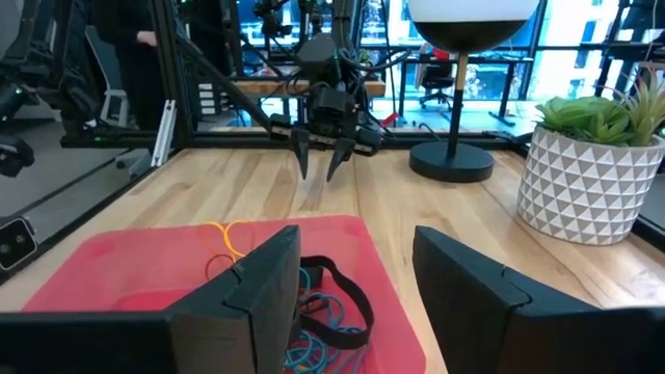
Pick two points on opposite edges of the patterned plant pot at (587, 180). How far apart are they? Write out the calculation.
Actual span ≈ 12.0 cm
Edge pixels: (584, 244), (593, 143)
Span in pixels = √((593 − 584)² + (244 − 143)²) = 101 px
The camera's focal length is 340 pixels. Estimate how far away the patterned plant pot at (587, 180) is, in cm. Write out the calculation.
Distance from the camera = focal length × actual span / span in pixels = 340 × 12.0 / 101 = 40.4 cm
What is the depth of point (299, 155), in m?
0.541
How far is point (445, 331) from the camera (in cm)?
8.5
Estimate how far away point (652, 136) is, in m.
0.379
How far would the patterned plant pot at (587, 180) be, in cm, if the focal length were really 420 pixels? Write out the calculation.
Distance from the camera = focal length × actual span / span in pixels = 420 × 12.0 / 101 = 49.9 cm
